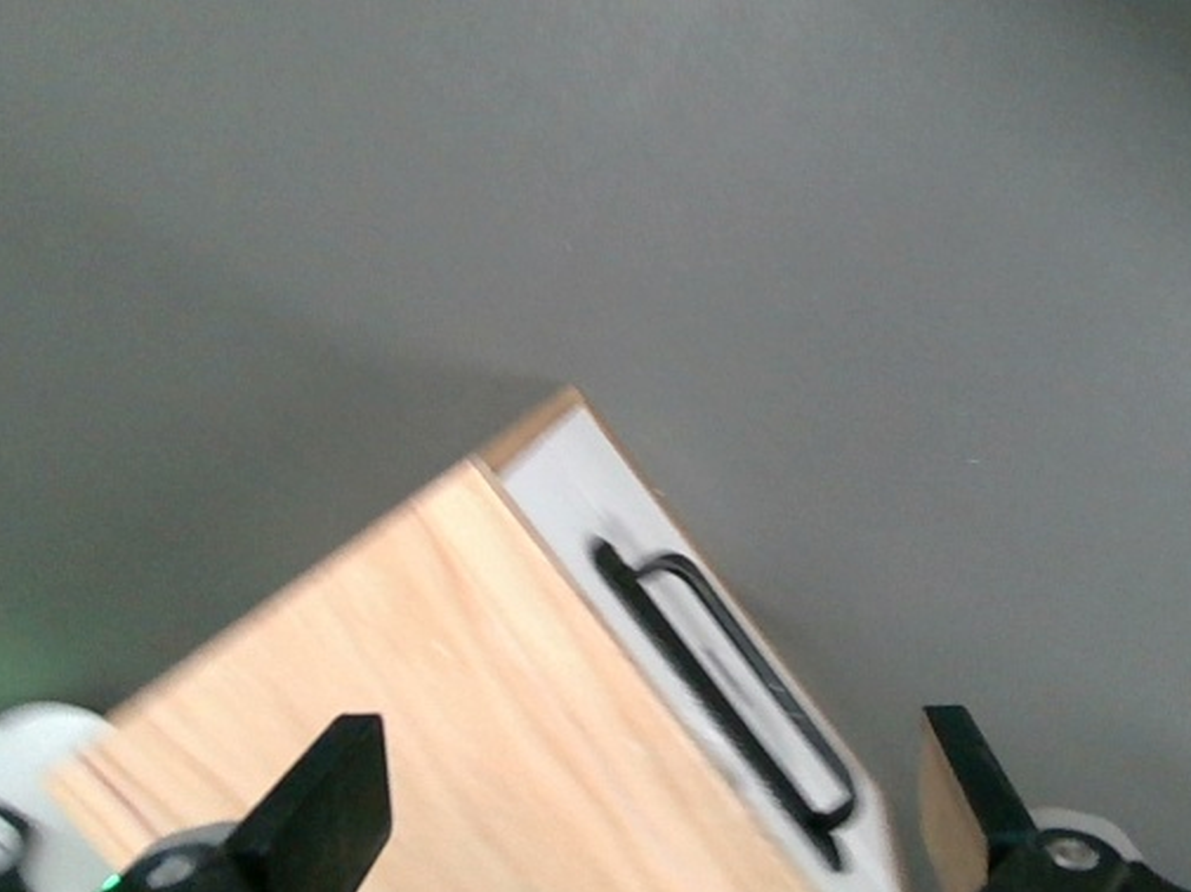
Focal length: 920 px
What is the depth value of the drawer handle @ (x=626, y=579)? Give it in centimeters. 42.7 cm.
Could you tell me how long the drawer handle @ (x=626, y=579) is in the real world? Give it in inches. 6.5 in.
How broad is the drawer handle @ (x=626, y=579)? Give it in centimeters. 3.6 cm.
